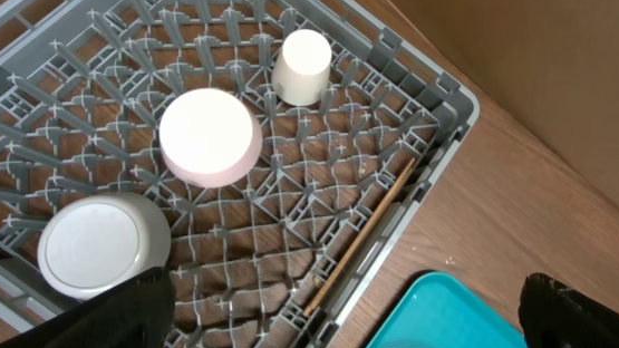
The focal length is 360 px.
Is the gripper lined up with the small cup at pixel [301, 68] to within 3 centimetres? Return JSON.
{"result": false}
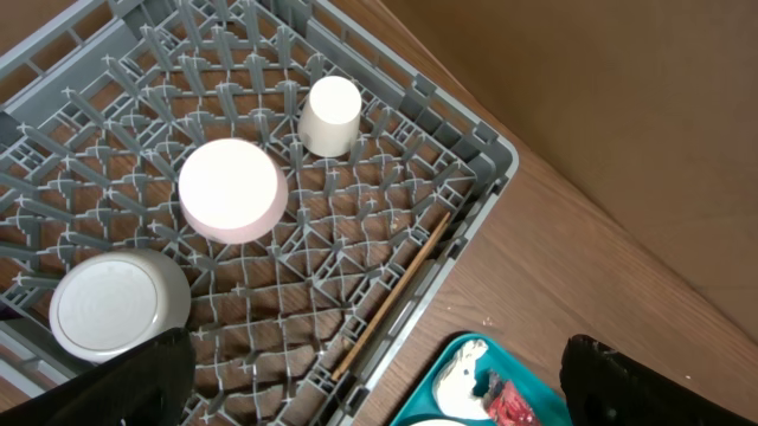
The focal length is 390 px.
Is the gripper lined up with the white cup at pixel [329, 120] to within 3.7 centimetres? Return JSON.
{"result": false}
